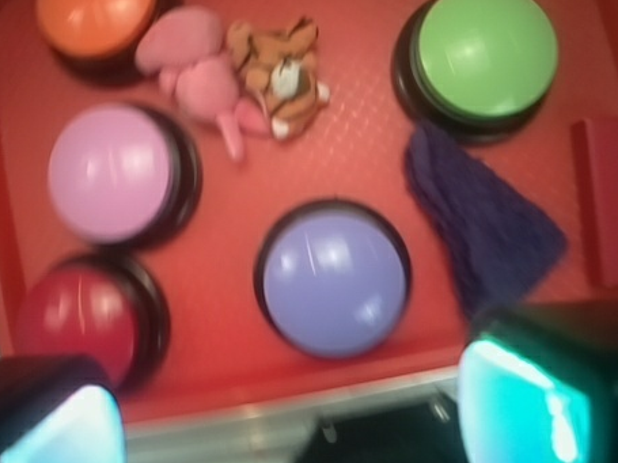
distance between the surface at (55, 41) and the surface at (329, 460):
276 millimeters
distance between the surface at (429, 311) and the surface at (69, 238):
219 millimeters
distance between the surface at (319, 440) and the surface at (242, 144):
168 millimeters
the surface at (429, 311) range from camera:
256 millimeters
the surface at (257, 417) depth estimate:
258 millimeters
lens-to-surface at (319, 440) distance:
246 millimeters
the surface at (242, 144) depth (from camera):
242 millimeters
